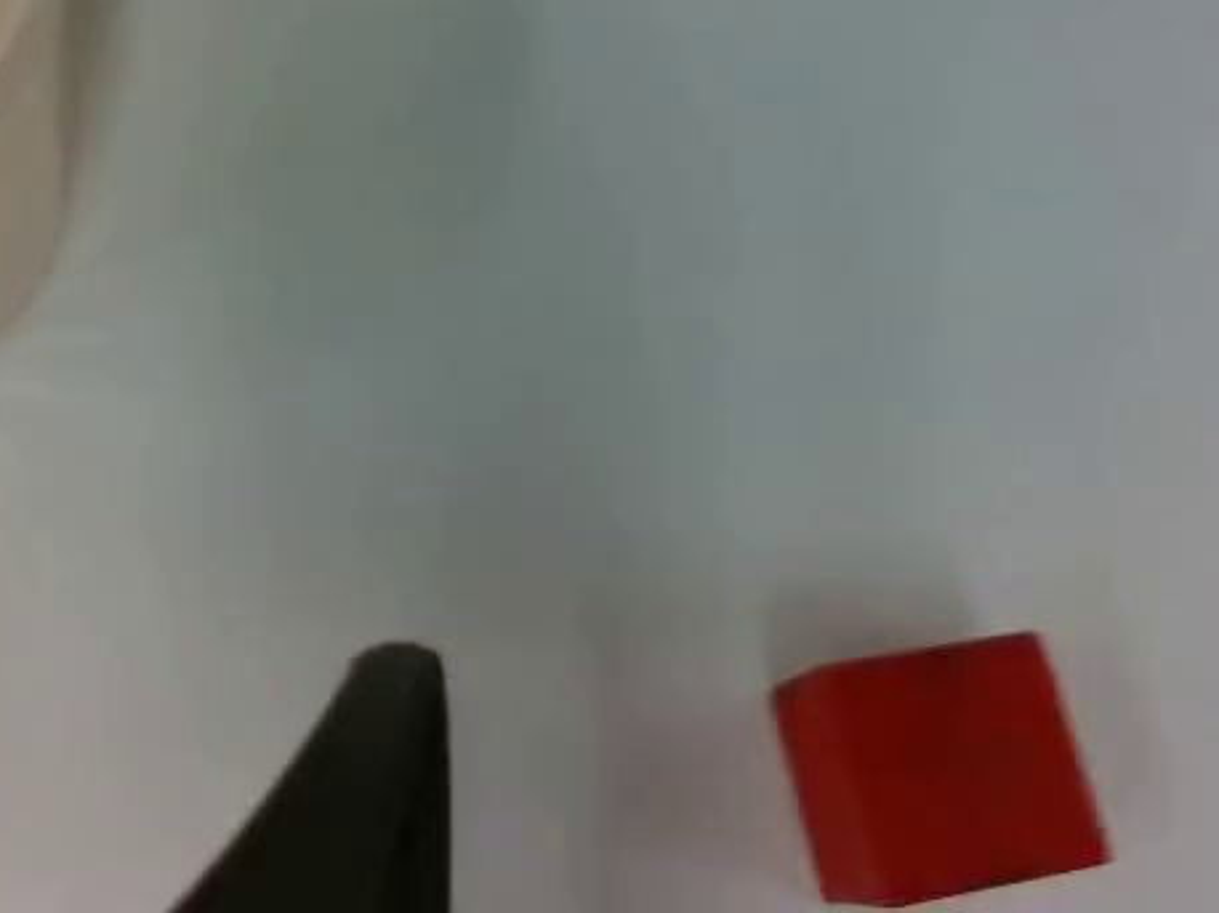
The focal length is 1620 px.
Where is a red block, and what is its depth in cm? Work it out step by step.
Pixel: (932, 759)
Opposite edges: (799, 799), (1072, 742)
Span in pixels = √((1072 - 799)² + (799 - 742)²) = 279 px
Physical span ≈ 6.3 cm
Depth = focal length × physical span / span in pixels = 1620 × 6.3 / 279 = 36.6 cm
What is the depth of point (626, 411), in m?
0.41
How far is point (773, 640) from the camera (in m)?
0.39
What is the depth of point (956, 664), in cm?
34.2
